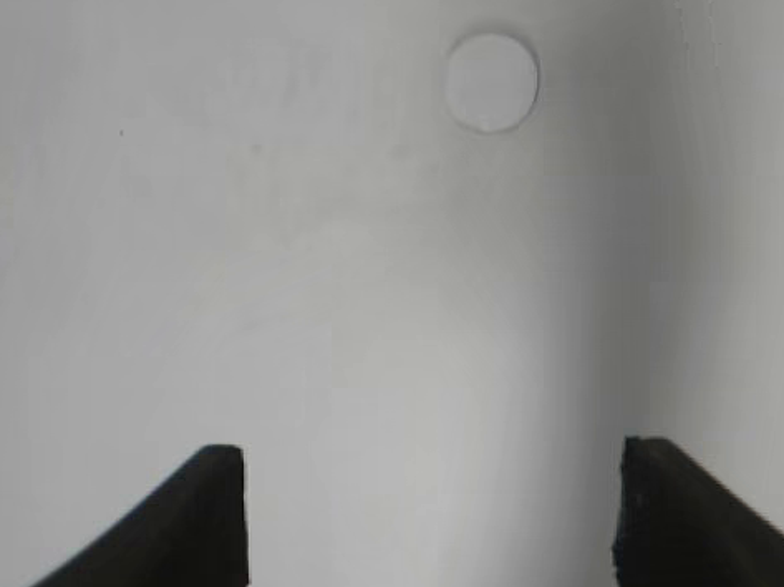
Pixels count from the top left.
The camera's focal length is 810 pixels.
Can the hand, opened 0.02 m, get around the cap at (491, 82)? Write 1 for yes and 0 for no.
0

